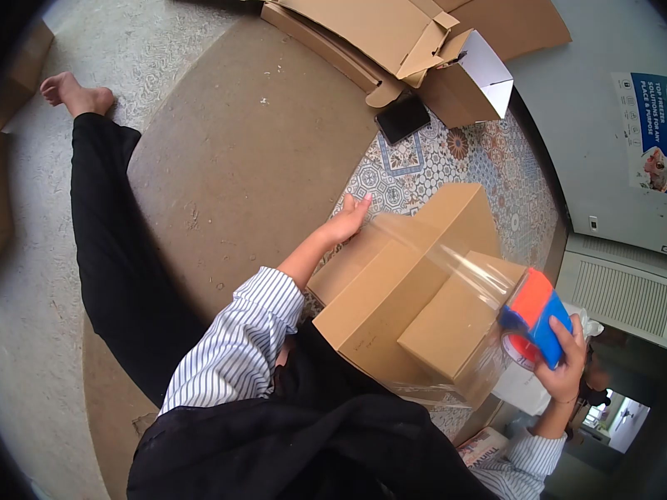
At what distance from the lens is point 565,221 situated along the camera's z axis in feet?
3.684

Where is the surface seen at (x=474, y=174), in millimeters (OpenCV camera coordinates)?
(425, -238, 676)

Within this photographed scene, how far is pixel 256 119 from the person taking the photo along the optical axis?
0.420m

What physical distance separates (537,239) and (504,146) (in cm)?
55.2

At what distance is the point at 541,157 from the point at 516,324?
1098mm

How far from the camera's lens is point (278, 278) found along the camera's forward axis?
0.342m

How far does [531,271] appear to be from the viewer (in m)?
0.214

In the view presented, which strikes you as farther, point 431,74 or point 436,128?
point 436,128

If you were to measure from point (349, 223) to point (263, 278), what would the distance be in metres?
0.163

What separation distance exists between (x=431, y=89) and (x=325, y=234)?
448 mm

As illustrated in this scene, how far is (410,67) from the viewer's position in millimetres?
410

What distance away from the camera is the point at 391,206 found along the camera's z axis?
0.570 metres

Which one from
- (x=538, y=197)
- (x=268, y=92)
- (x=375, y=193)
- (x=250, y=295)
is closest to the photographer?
(x=250, y=295)

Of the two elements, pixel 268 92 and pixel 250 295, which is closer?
pixel 250 295

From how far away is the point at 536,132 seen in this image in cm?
71.5

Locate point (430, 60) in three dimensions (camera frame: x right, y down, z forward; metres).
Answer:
(0.187, -0.392, 0.389)

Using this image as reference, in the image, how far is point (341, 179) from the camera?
515mm

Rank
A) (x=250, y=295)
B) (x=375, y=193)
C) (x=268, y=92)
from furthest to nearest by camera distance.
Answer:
(x=375, y=193)
(x=268, y=92)
(x=250, y=295)

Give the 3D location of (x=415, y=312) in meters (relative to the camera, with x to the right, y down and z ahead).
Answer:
(0.108, 0.082, 0.320)

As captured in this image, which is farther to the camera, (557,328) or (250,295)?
(250,295)

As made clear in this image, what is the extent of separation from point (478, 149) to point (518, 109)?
0.330 meters

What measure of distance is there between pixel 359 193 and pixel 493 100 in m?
0.428

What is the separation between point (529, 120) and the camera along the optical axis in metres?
0.684
